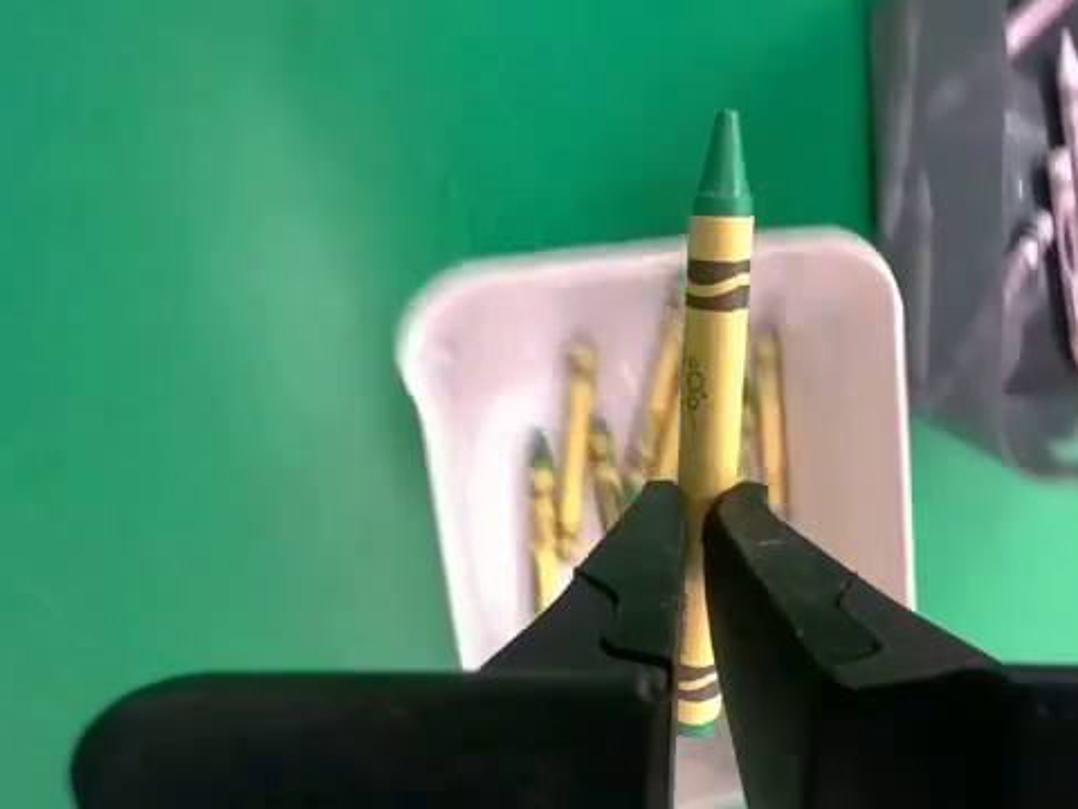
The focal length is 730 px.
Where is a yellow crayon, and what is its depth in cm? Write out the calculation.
Location: (580, 356)
Endpoints: (567, 558), (583, 343)
Span in pixels = √((583 - 567)² + (558 - 343)²) = 216 px
Physical span ≈ 8.0 cm
Depth = focal length · physical span / span in pixels = 730 · 8.0 / 216 = 27.0 cm
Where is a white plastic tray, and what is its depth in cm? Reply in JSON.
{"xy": [838, 423], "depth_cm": 23.9}
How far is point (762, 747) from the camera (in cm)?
7.7
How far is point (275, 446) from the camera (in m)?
0.25
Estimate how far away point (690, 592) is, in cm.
10.0
